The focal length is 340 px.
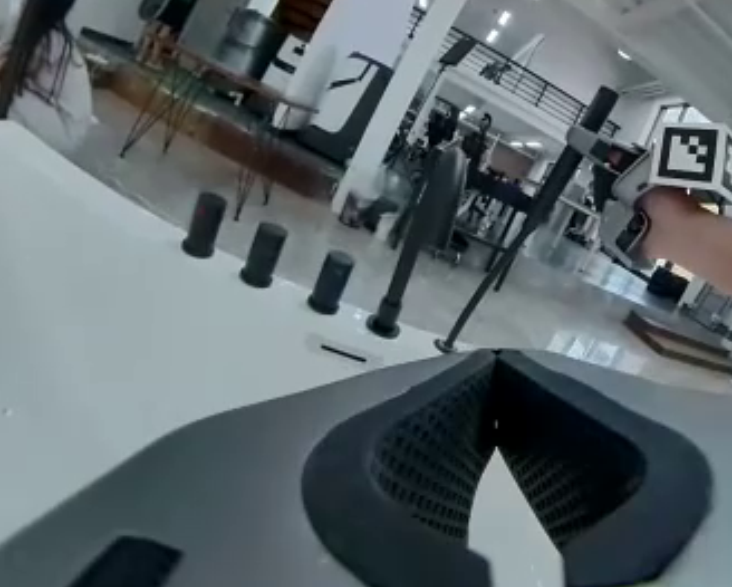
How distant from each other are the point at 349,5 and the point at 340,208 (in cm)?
189.0

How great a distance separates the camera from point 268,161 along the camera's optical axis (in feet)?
9.298

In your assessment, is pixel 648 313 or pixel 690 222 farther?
pixel 648 313

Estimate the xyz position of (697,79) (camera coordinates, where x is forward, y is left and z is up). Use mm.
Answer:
(1816, -3246, 2008)

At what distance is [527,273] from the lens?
3.093 meters

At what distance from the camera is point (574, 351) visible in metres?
2.166

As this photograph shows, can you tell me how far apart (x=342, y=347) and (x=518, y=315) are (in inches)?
88.27

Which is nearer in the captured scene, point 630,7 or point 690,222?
point 690,222

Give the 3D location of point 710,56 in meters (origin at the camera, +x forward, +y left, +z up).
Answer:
(1.452, -3.012, 1.993)

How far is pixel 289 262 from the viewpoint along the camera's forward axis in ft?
6.246

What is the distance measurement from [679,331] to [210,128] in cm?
526.9

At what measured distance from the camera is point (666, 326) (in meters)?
2.889

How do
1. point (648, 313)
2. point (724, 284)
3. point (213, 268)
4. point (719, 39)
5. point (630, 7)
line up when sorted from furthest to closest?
point (648, 313) > point (630, 7) > point (719, 39) > point (213, 268) > point (724, 284)

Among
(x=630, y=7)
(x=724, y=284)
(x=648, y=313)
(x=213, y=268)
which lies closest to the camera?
(x=724, y=284)

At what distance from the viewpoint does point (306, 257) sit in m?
2.024

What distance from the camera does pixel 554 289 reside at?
10.238 feet

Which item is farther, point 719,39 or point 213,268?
point 719,39

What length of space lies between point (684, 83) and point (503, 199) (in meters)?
2.435

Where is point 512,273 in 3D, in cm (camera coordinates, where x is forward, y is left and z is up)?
(312.0, -139.0, 14.7)

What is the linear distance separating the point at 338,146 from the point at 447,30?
1.449 meters

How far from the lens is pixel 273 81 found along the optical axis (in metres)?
3.328

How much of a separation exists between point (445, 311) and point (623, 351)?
5.765 ft

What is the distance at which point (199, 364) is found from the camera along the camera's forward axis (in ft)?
1.308
